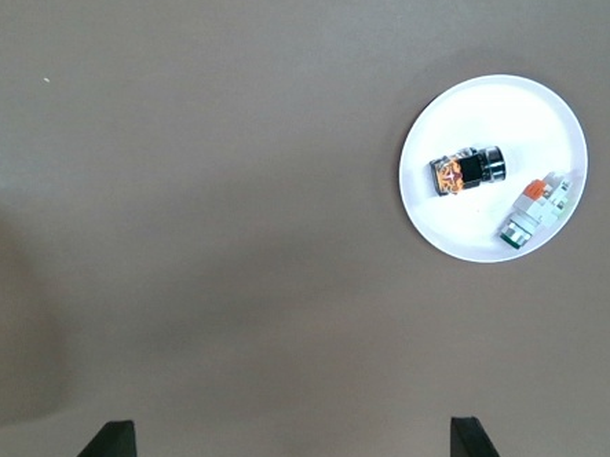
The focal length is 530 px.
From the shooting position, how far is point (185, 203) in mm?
554

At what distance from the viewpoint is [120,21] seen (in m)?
0.514

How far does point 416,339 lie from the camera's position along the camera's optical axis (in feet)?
1.904

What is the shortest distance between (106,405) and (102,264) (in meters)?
0.170

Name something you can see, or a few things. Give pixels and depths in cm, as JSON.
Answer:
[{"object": "small white plate", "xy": [470, 226], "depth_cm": 54.4}, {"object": "orange switch", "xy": [464, 168], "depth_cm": 50.9}]

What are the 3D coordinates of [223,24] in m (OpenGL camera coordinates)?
(-0.077, 0.194, -0.510)

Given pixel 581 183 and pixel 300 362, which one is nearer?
pixel 581 183

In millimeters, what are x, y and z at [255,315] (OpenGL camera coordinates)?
(-53, -95, -580)

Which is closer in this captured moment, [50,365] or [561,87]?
[561,87]

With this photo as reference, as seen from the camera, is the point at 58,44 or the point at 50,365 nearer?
the point at 58,44

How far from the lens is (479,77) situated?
0.498 metres

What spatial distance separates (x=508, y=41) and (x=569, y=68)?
66 millimetres

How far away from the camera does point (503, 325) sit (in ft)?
1.878

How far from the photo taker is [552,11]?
495 mm

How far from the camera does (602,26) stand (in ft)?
1.626

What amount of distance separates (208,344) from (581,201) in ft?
1.396

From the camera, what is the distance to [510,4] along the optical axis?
0.495 meters

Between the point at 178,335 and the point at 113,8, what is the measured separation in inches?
13.26
